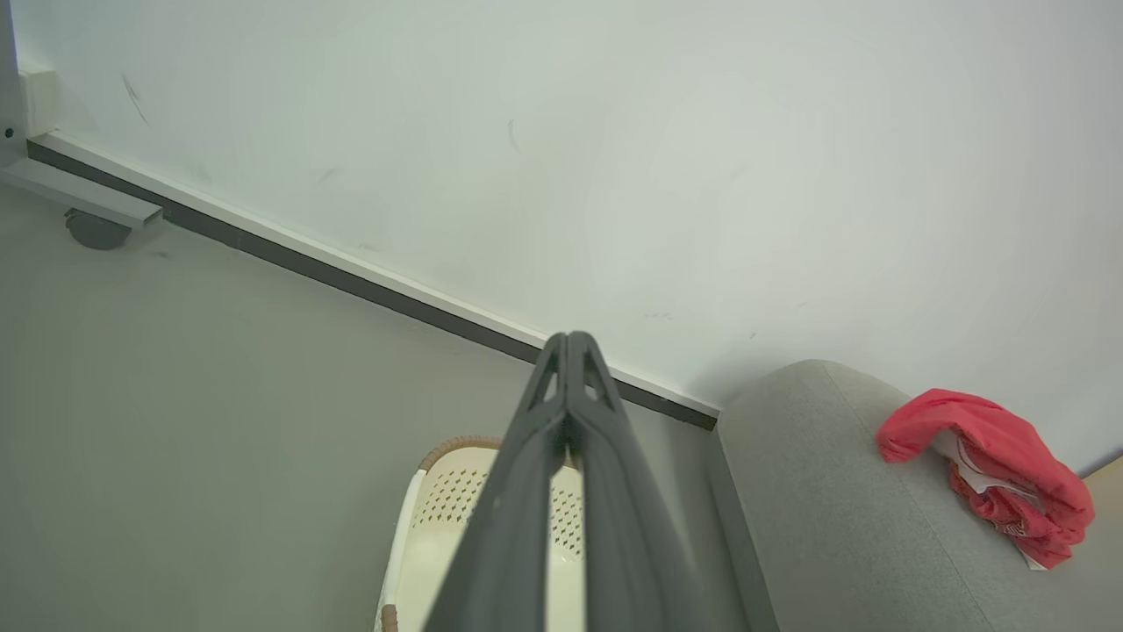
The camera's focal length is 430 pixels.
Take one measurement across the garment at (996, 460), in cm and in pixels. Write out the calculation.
Physical span ≈ 11.7 cm
Endpoints: (968, 503), (1024, 420)
Span in pixels = sqrt((1024 - 968)^2 + (503 - 420)^2) = 100 px
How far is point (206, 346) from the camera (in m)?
0.52
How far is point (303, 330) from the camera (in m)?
0.61
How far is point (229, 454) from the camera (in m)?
0.45
